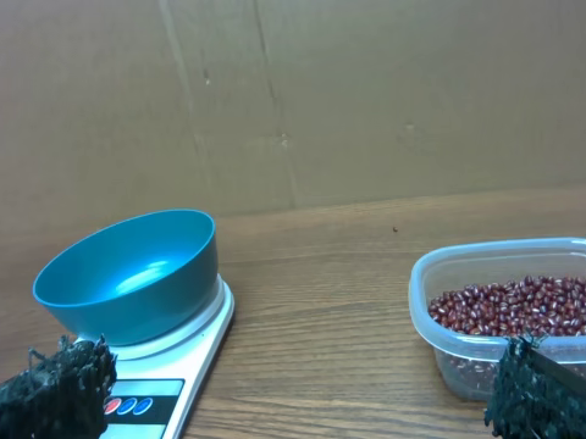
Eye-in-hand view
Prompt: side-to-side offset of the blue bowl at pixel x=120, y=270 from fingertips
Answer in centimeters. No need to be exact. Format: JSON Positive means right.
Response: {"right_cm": -21}

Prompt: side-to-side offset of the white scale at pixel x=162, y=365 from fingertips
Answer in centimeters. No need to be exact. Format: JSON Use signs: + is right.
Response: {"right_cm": -13}

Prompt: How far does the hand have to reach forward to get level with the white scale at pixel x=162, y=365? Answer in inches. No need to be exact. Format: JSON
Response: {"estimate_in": 7}

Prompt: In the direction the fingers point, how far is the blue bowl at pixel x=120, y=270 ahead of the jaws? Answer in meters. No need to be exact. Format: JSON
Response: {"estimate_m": 0.30}

